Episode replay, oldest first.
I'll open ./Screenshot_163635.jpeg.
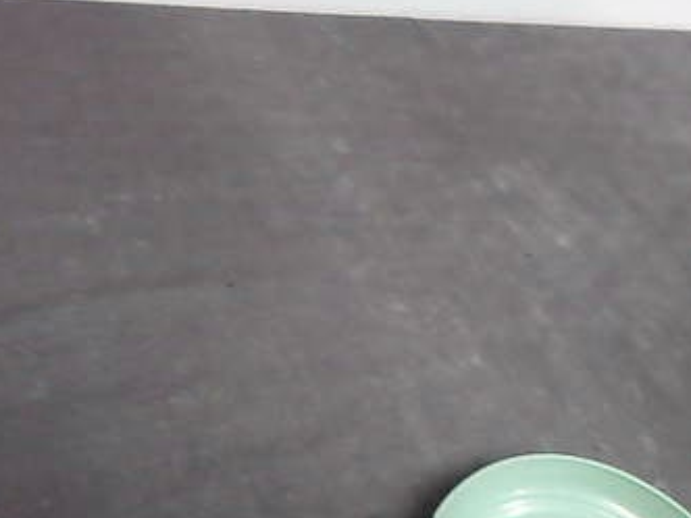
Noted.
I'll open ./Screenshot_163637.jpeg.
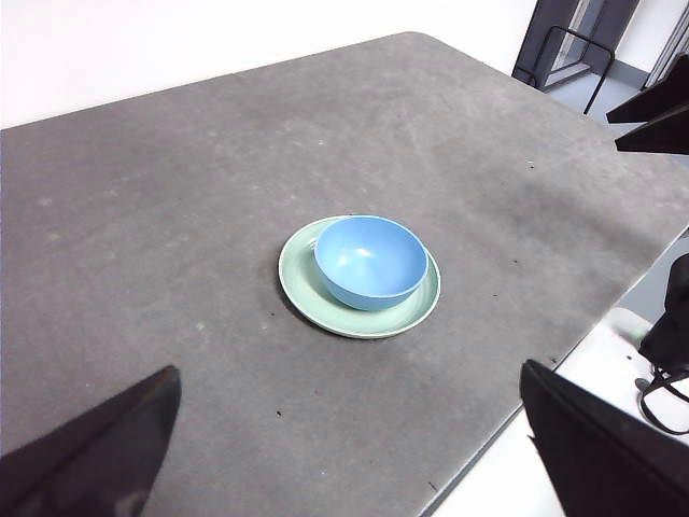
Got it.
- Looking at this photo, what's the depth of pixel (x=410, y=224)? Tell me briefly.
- It's 71.0 cm away.
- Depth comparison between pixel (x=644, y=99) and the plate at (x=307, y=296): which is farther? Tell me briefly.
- That would be the plate at (x=307, y=296).
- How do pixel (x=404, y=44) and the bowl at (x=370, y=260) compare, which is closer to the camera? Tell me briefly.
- The bowl at (x=370, y=260) is closest.
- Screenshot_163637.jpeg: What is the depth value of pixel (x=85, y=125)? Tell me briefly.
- Around 77.0 cm.
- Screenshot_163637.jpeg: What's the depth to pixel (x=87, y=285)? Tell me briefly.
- 55.7 cm.
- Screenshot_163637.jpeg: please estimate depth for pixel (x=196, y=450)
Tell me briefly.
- It's about 44.4 cm away.
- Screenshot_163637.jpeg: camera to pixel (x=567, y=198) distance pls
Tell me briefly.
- 80.5 cm, roughly.
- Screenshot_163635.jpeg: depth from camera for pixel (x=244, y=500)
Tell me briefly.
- It's roughly 46.1 cm from the lens.
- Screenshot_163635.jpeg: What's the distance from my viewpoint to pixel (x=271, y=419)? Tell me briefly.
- About 50.1 cm.
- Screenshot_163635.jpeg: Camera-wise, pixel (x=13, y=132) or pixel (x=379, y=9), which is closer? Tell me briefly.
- That would be pixel (x=13, y=132).
